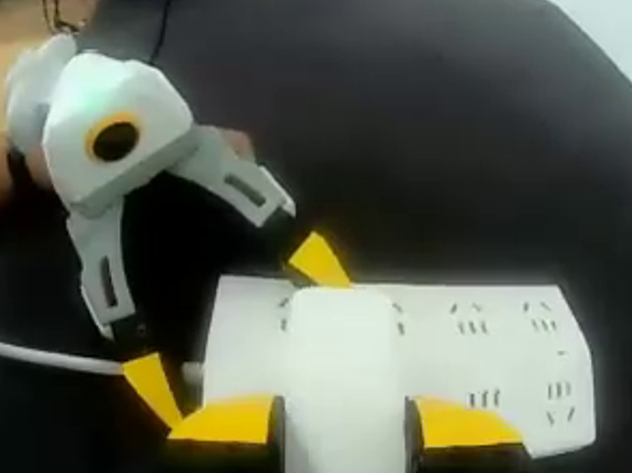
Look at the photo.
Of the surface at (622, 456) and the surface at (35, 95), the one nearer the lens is the surface at (35, 95).
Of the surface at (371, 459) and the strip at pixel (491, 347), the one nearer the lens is the surface at (371, 459).
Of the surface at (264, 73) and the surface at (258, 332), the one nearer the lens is the surface at (258, 332).
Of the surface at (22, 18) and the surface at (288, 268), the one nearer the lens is the surface at (288, 268).
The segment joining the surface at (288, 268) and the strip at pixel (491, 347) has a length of 11 centimeters.
